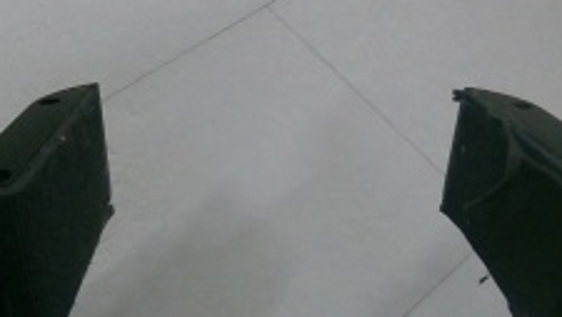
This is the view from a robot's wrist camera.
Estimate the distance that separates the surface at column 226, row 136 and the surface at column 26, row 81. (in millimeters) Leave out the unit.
58
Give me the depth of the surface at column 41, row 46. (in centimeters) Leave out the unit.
15.2
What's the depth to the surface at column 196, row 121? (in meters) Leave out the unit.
0.147
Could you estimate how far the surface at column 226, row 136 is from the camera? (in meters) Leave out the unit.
0.146
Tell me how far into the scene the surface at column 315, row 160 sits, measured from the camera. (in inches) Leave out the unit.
5.7
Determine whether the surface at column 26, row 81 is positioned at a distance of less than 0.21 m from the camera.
Yep.
